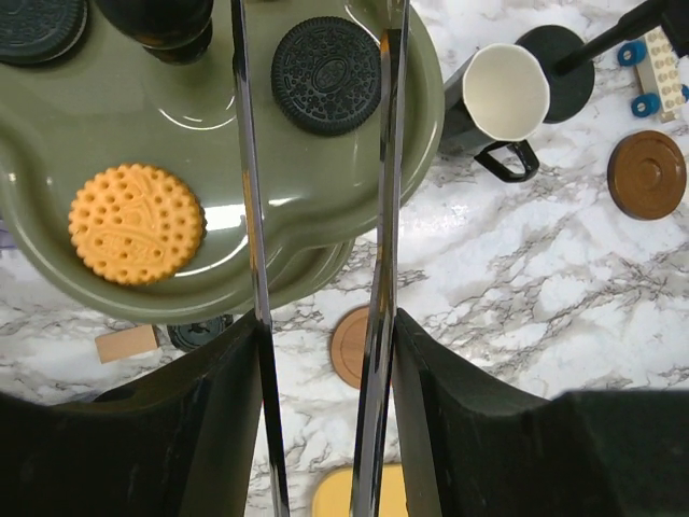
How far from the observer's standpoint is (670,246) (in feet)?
1.75

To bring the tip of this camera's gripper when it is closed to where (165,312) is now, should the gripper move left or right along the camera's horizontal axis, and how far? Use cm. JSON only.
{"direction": "left", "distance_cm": 6.6}

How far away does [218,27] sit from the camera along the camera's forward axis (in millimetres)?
164

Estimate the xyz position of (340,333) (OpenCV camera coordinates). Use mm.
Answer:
(-7, 72, 436)

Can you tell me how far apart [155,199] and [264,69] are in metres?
0.07

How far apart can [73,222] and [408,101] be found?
0.465ft

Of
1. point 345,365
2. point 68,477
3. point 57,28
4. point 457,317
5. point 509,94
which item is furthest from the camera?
point 457,317

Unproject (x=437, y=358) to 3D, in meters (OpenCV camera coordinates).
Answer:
(0.021, 0.021, 0.096)

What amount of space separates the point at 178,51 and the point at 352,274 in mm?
337

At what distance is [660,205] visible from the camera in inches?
20.43

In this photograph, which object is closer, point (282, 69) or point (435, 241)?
point (282, 69)

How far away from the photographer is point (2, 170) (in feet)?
0.50

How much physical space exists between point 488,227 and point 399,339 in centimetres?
39.3

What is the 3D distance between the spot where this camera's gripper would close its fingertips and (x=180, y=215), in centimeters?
7.1

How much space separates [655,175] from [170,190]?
0.58 meters

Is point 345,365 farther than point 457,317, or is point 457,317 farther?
point 457,317

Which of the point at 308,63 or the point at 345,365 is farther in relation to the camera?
the point at 345,365

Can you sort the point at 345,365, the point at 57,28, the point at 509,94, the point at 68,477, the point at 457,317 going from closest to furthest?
the point at 68,477
the point at 57,28
the point at 509,94
the point at 345,365
the point at 457,317

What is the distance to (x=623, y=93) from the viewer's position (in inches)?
20.30

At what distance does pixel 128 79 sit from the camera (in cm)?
16.3

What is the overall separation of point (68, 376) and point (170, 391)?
15.50 inches

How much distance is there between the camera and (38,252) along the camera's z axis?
0.16 m

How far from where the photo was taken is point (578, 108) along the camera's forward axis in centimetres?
48.9

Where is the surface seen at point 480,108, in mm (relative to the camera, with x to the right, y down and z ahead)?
(113, -131, 355)

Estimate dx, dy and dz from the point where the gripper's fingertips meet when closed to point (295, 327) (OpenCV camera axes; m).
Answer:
(-0.047, 0.047, 0.284)

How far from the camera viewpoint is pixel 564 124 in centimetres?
49.8

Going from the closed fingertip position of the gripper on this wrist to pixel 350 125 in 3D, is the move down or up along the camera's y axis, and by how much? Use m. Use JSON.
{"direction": "up", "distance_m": 0.075}
